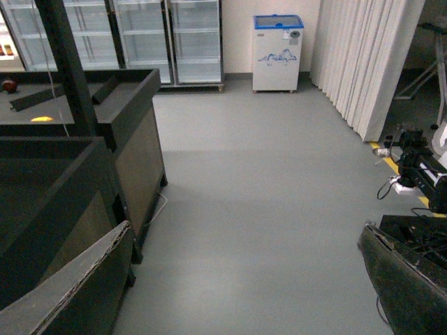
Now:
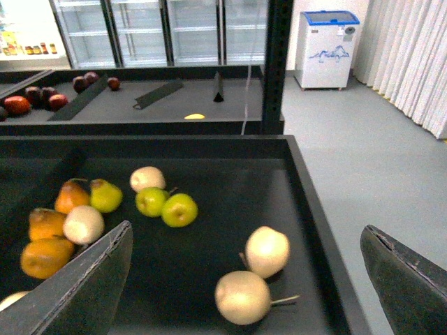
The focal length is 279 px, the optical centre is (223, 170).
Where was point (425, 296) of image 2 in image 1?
on the gripper
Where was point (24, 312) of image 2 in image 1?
on the gripper
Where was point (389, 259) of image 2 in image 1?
on the gripper
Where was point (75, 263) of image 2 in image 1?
on the gripper
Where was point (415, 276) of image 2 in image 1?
on the gripper
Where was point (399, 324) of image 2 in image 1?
on the gripper
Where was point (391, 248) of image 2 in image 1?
on the gripper
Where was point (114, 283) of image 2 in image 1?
on the gripper
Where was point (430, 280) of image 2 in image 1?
on the gripper
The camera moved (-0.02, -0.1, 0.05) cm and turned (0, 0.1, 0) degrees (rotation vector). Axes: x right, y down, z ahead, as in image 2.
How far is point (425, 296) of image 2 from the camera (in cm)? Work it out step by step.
In image 1: it moves with the camera, so can't triangulate
Estimated depth ~ 7.1 cm
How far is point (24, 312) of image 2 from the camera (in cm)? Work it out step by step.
In image 1: it moves with the camera, so can't triangulate
Estimated depth ~ 6.1 cm
